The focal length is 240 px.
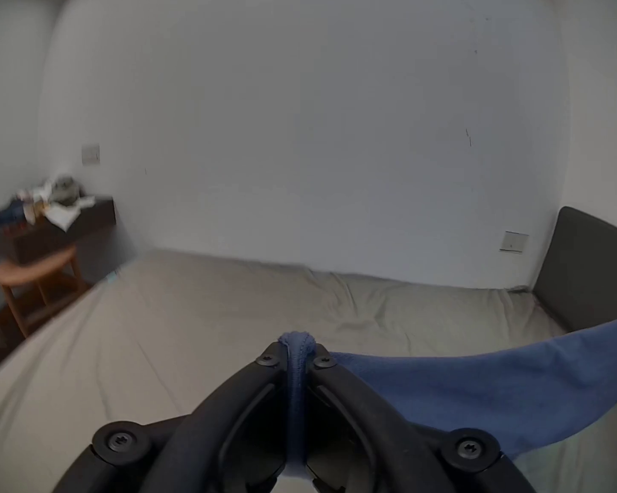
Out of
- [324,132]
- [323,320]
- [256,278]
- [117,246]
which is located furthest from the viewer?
[117,246]

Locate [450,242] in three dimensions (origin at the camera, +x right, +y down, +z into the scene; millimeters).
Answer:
(602, -13, 925)

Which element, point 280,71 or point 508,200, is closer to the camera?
point 280,71

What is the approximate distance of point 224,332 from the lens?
2.055 ft

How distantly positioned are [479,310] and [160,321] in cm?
114.7

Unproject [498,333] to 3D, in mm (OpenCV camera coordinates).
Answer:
(687, 322, 674)

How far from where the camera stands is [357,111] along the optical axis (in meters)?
0.773

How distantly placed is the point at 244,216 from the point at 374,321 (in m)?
0.638

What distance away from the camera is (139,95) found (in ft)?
2.560

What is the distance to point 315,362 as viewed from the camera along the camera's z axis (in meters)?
0.088

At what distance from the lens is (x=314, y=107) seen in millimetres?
781

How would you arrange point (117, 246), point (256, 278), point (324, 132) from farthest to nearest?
1. point (117, 246)
2. point (256, 278)
3. point (324, 132)

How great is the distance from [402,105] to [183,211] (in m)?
0.992

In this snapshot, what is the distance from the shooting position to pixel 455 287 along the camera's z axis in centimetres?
97.0

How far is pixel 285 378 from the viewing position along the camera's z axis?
0.088 metres

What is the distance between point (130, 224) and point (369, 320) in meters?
1.189

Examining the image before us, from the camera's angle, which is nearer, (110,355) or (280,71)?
(110,355)

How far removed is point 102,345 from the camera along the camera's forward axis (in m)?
0.465

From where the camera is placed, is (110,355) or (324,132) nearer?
(110,355)

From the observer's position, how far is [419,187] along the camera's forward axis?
2.809 ft

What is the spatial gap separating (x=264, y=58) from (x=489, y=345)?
1.291 meters

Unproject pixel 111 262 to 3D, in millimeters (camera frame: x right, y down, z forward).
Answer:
(-1173, 110, 1137)

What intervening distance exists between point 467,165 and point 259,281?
937 mm
